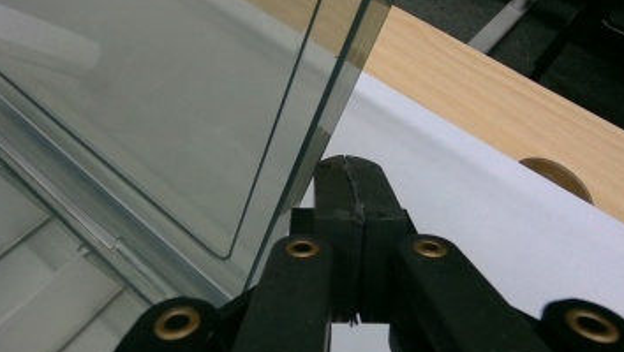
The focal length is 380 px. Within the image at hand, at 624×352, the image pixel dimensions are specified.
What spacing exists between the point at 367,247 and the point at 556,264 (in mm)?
142

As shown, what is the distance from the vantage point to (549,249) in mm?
179

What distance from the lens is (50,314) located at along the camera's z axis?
124mm

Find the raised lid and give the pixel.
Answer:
(157,87)

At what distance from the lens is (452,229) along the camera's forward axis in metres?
0.181

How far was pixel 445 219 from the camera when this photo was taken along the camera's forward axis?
0.601ft

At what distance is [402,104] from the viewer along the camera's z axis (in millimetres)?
218

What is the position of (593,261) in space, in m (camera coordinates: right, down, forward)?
(0.130, 0.039, 0.177)

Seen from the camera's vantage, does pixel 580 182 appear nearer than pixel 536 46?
Yes

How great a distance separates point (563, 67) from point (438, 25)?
435mm

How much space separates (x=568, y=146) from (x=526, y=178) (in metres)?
0.072

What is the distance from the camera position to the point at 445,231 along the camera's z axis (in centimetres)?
18.0

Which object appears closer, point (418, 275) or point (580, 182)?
point (418, 275)

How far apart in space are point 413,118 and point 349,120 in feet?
0.119

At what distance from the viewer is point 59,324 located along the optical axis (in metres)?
0.132

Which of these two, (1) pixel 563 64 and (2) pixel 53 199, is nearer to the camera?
(2) pixel 53 199

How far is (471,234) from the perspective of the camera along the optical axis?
7.09 inches

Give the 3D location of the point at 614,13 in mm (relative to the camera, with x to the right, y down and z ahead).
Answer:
(572, -308, 711)
